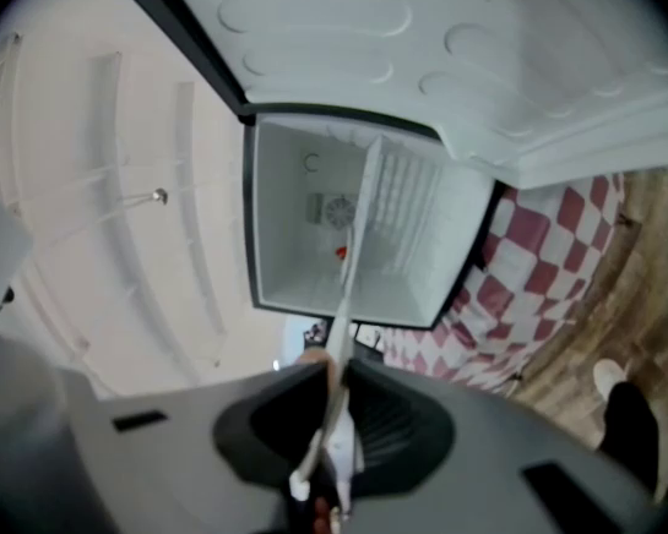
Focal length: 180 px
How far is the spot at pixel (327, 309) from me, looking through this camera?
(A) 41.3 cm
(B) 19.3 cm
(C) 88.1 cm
A
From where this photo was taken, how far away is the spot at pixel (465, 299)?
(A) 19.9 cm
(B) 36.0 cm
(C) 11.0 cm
B
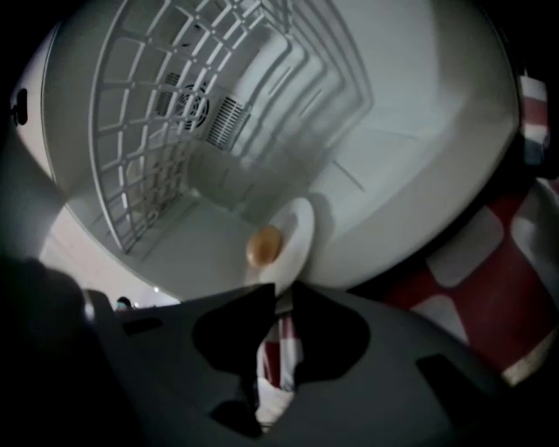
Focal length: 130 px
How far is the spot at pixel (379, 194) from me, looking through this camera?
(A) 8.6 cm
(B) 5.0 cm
A
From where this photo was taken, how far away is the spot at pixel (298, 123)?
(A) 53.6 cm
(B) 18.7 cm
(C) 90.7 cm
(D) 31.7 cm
B
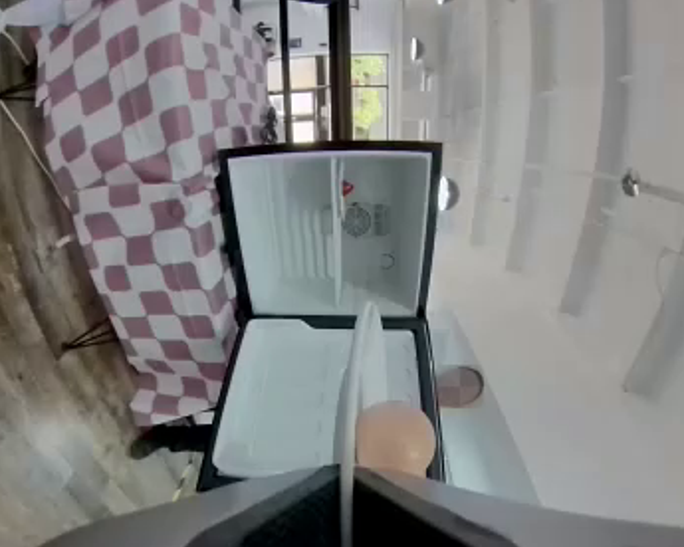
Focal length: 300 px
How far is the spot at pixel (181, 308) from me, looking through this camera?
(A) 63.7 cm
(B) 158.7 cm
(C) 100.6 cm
A
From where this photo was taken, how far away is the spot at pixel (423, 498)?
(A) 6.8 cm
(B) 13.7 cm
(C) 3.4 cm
A
